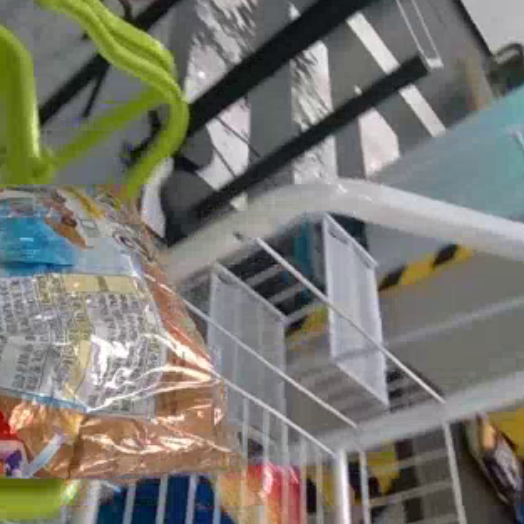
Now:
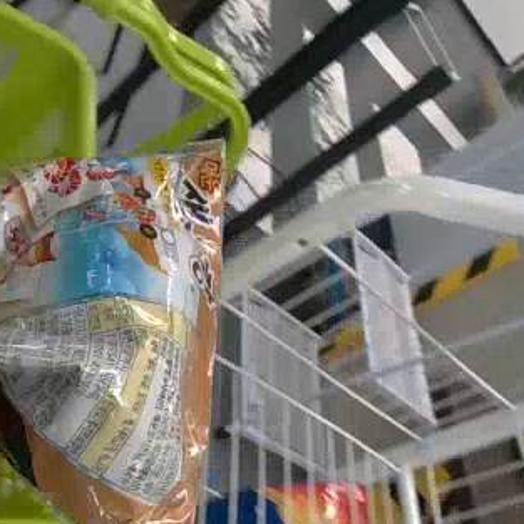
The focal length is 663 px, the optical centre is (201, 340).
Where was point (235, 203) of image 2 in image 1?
[210, 181]
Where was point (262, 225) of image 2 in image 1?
[235, 202]
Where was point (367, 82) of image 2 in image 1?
[351, 64]
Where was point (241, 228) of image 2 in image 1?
[214, 205]
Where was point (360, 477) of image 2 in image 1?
[296, 459]
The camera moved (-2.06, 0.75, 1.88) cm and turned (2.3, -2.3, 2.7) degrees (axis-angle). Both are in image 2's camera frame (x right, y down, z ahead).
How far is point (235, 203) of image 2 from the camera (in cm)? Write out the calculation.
In image 1: (210, 181)
Lens distortion: small
Corrected for the turn = (210, 181) rotated by (-2.3, 2.3, -2.7) degrees = (230, 208)
Shift in x = 230 − 235 = -5 px, too small to triangulate
Estimated depth ≈ 242.3 cm
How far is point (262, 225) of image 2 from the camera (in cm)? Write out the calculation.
In image 1: (235, 202)
Lens distortion: small
Corrected for the turn = (235, 202) rotated by (-2.3, 2.3, -2.7) degrees = (255, 227)
Shift in x = 255 − 262 = -7 px, too small to triangulate
Estimated depth ≈ 250.3 cm
